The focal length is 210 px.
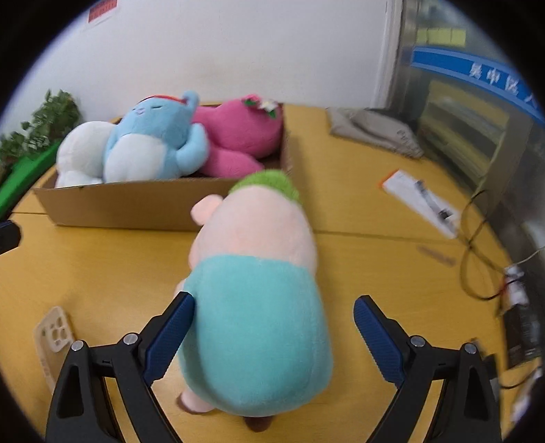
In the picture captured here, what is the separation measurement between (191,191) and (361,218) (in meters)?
0.23

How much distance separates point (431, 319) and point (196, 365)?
0.25m

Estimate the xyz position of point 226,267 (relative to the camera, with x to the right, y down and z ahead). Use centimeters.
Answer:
(-2.5, 2.5, 11.1)

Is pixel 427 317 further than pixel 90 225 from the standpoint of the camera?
No

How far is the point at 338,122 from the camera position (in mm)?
577

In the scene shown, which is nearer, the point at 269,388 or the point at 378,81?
the point at 269,388

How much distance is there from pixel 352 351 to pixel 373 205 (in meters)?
0.24

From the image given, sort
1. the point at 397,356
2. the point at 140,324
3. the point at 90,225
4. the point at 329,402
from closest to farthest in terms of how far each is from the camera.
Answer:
1. the point at 397,356
2. the point at 329,402
3. the point at 140,324
4. the point at 90,225

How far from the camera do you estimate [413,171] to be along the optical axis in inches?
18.15

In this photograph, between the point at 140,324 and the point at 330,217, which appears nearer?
the point at 140,324

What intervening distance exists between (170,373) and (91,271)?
17.5 cm

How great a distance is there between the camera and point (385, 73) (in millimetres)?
691

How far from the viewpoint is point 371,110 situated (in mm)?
715

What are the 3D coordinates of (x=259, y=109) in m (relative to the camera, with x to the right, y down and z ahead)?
(-0.020, -0.177, 0.301)

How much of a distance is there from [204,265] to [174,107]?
0.24m

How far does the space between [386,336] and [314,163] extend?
38.0cm

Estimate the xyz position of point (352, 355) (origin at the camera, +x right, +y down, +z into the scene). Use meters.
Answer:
(0.073, 0.119, 0.154)

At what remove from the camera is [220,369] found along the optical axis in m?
0.08

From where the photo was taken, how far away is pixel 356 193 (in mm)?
344

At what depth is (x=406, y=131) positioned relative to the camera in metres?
0.59

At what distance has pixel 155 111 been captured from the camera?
8.86 inches

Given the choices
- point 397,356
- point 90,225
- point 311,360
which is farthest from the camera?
point 90,225

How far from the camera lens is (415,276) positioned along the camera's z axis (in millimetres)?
223
